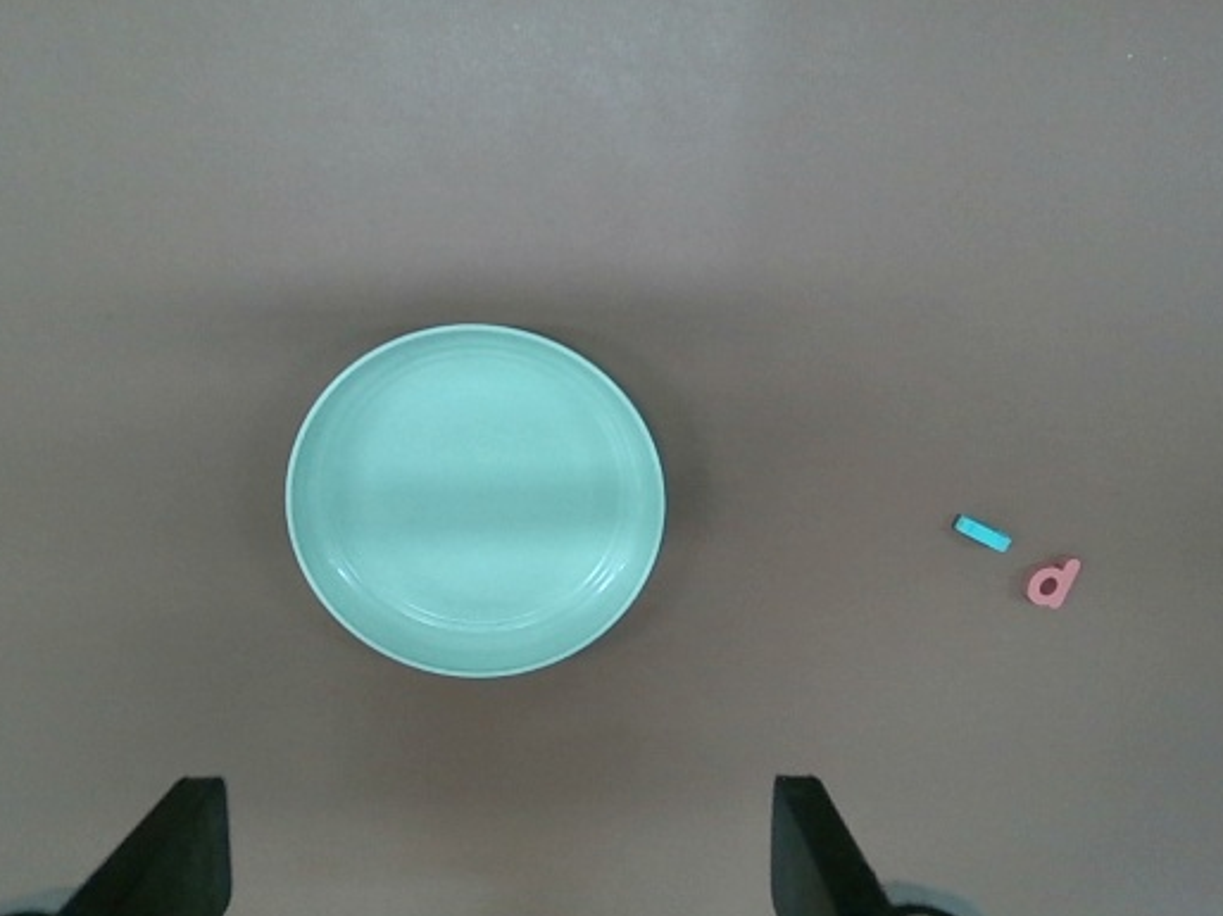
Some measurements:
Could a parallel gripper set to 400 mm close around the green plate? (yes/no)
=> yes
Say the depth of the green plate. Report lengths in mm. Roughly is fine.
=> approximately 506 mm
